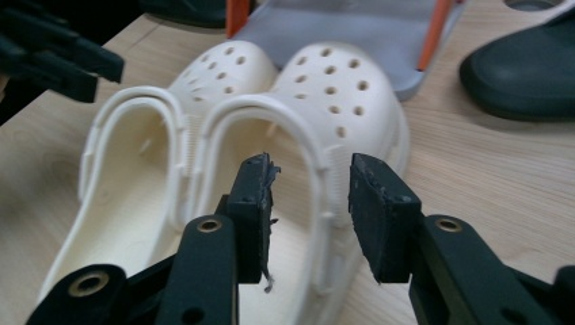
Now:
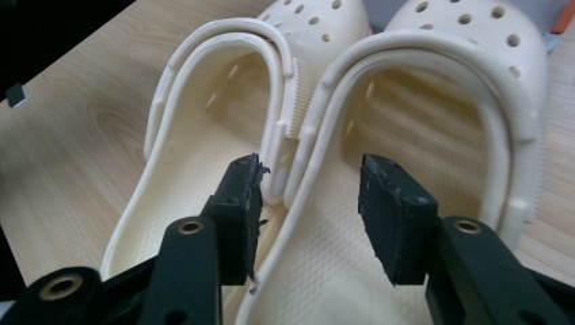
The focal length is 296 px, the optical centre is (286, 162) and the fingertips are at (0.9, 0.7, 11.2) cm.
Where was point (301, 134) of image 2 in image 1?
[192, 174]
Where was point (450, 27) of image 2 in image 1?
[318, 77]
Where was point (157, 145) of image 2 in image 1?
[91, 190]
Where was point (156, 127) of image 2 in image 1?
[88, 175]
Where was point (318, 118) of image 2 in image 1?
[203, 161]
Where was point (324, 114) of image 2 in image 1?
[207, 157]
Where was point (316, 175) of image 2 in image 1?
[207, 205]
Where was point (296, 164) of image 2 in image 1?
[191, 197]
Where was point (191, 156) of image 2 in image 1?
[127, 195]
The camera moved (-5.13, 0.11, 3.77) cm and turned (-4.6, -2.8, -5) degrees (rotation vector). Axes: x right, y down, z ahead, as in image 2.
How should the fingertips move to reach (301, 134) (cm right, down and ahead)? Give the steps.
Match in image 1: (192, 174)
Lens distortion: small
Corrected for the turn = (192, 174) rotated by (4.6, 2.8, 5) degrees = (208, 143)
Shift in x = 208 − 301 = -93 px
Pixels from centre = 208 − 286 = -78 px
Depth = (focal length × move right − pixels from centre × move ahead) / shift = (296 × (-5.13) − (-78) × 3.77) / (-93) = (-1518.48 − (-294.06)) / (-93) = -1224.42 / (-93) = 13.2 cm
Right of the camera = (x − centre x) × depth / focal length = (301 − 286) × 13.2 / 296 = 0.7 cm
Down from the camera = (y − centre y) × depth / focal length = (134 − 162) × 13.2 / 296 = -1.2 cm
Offset = (right, down, depth) − fingertips = (0.7, -1.2, 13.2) − (0.9, 0.7, 11.2) = (-0.2, -1.9, 2.0) cm
Would the fingertips close on that exact spot? no
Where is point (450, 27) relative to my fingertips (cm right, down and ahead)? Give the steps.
Match in image 1: (318, 77)
Lens distortion: small
Corrected for the turn = (318, 77) rotated by (4.6, 2.8, 5) degrees = (342, 54)
Shift in x = 342 − 450 = -108 px
Pixels from centre = 342 − 286 = 56 px
Depth = (focal length × move right − pixels from centre × move ahead) / shift = (296 × (-5.13) − 56 × 3.77) / (-108) = (-1518.48 − 211.12) / (-108) = -1729.6 / (-108) = 16.0 cm
Right of the camera ≈ 9.0 cm
Down from the camera ≈ -7.4 cm
Offset = (right, down, depth) − fingertips = (9.0, -7.4, 16.0) − (0.9, 0.7, 11.2) = (8.1, -8.1, 4.8) cm
Would the fingertips close on that exact spot? no
